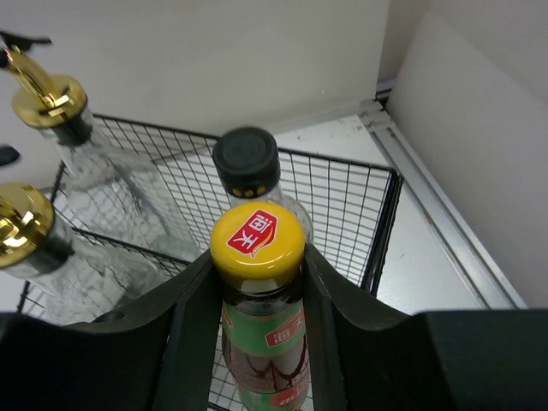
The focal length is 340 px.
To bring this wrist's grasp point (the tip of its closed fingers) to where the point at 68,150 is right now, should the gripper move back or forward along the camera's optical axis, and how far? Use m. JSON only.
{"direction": "forward", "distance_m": 0.046}

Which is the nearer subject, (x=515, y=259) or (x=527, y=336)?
(x=527, y=336)

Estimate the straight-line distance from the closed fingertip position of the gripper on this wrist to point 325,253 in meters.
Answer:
0.304

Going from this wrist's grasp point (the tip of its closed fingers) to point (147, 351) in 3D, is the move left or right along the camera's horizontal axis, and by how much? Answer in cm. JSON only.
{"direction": "left", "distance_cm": 1.7}

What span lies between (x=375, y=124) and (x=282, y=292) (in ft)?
1.753

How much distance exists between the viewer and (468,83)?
0.443m

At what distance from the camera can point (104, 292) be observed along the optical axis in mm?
175

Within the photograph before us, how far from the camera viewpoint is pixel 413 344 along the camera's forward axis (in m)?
0.035

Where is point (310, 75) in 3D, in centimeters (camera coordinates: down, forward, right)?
(-21.5, 55.0, 5.7)

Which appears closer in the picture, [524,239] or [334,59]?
[524,239]

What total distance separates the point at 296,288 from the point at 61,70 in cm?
47.1

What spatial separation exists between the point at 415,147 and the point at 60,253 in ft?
1.836

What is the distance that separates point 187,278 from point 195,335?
0.060 ft

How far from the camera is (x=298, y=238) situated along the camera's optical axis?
0.394 ft

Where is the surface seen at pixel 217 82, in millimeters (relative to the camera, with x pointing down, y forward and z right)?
(-191, 513, -88)

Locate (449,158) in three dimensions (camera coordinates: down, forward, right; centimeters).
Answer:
(-7.3, 50.2, 26.0)

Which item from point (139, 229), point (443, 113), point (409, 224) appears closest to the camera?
point (139, 229)

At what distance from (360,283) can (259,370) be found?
0.935ft

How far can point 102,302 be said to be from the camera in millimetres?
177

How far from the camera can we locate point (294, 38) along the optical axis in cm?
49.4

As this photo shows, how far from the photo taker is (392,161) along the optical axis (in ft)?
1.792

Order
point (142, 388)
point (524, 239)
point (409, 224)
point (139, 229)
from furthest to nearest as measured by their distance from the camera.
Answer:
point (409, 224) > point (524, 239) > point (139, 229) > point (142, 388)

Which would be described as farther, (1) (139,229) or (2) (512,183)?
(2) (512,183)

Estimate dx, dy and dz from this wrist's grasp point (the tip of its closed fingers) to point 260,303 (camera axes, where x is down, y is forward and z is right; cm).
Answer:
(1.6, -2.6, 0.0)

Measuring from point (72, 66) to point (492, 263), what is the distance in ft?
1.972

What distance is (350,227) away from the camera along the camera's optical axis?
0.462 meters

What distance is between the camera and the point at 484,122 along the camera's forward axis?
43.0 cm
